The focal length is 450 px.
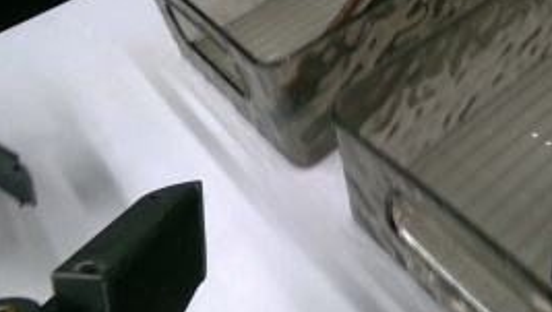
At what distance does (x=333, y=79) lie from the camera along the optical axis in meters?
0.214

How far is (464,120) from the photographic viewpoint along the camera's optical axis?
0.797 ft

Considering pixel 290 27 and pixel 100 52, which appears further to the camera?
pixel 100 52

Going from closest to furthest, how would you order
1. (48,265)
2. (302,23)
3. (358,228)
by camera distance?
(358,228), (48,265), (302,23)

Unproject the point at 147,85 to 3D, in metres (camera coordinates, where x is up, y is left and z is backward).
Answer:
(0.048, 0.087, -0.326)

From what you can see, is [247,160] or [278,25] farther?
[278,25]

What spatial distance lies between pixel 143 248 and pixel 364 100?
12.4 centimetres

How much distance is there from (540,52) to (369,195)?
0.524ft

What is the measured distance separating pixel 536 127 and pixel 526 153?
0.020 meters

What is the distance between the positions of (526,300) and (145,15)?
352 millimetres

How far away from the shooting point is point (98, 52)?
36.3cm

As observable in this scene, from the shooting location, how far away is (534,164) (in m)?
0.216

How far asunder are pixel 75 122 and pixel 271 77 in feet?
0.589

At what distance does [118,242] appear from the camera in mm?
74

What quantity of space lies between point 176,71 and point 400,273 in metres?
0.213

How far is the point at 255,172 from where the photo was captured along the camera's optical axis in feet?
0.845

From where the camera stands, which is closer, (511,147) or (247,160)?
(511,147)

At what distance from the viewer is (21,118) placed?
0.333 meters

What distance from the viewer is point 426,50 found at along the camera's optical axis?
184 mm

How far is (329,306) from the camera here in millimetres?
199

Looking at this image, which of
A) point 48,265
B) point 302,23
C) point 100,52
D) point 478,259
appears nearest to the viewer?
point 478,259

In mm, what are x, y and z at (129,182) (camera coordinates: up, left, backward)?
(-16, 84, -274)

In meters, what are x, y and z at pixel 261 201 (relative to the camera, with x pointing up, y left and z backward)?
(-0.025, 0.007, -0.244)
